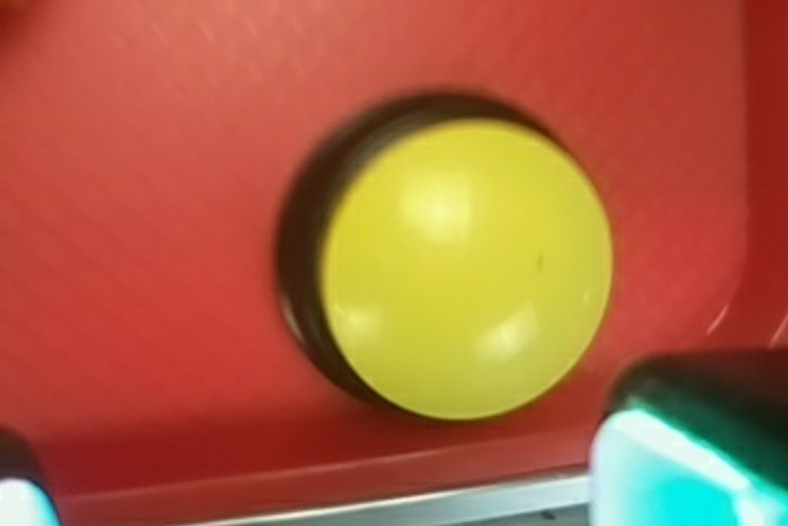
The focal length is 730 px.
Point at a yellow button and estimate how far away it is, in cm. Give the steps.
Position in the image: (469, 248)
Edge pixels: (334, 335), (599, 202)
Size in pixels = sqrt((599 - 334)**2 + (335 - 202)**2) = 297 px
Physical size ~ 7.2 cm
Depth = focal length * physical size / size in pixels = 730 * 7.2 / 297 = 17.7 cm
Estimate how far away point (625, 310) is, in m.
0.21
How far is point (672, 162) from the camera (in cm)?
21.1
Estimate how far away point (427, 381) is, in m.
0.17
